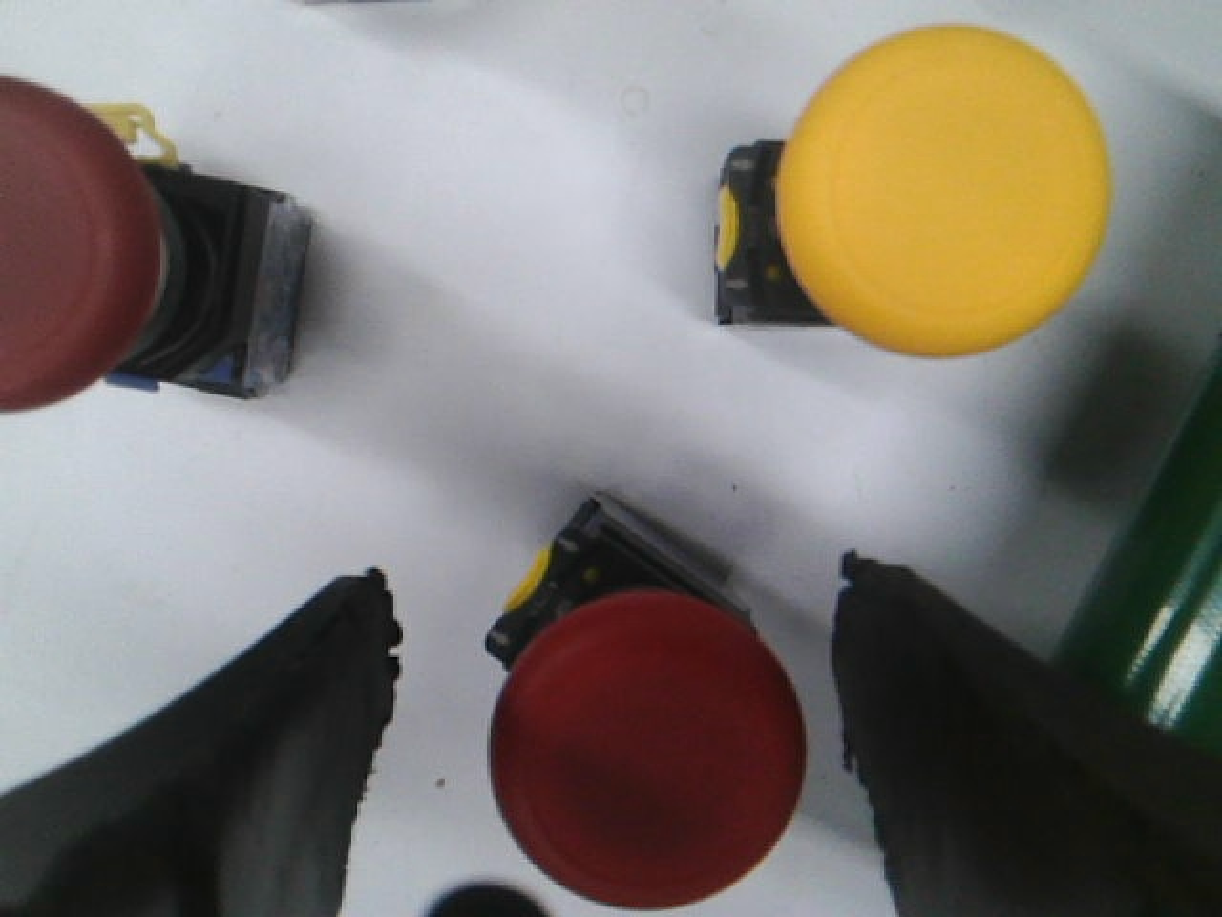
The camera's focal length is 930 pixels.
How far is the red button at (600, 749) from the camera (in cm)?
11.3
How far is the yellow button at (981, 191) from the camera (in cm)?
10.7
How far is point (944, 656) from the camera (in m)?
0.093
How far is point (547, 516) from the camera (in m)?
0.185
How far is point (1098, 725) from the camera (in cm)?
7.8
